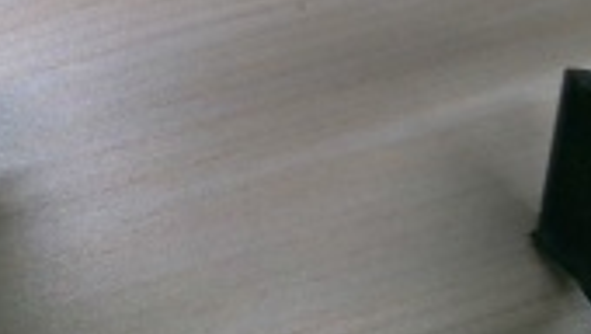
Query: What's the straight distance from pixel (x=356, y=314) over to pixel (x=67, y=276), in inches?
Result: ~1.7 inches
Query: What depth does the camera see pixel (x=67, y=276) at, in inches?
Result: ~4.3 inches
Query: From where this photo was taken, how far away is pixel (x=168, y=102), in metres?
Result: ~0.121 metres
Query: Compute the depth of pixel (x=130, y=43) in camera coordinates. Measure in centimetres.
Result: ~12.3 centimetres
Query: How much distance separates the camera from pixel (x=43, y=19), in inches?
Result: ~4.8 inches
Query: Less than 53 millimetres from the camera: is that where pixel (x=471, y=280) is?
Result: nope
